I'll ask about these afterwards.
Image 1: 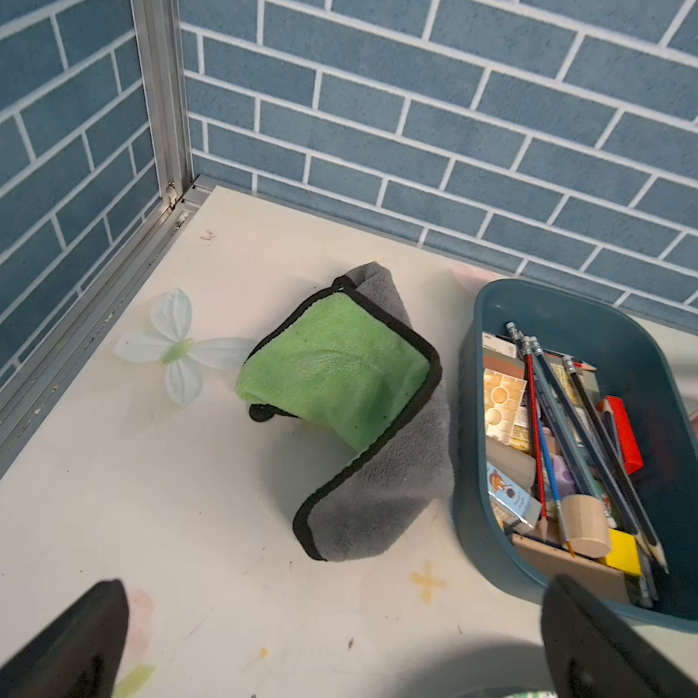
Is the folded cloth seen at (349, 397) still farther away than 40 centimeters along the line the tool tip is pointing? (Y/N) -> N
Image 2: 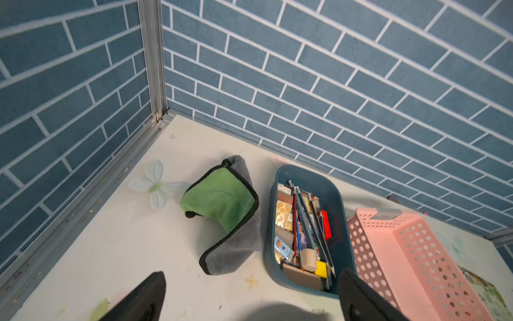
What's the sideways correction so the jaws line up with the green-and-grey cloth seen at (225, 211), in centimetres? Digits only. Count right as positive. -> -4.9
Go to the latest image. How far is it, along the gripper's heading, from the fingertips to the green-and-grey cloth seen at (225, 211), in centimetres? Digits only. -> 20.5
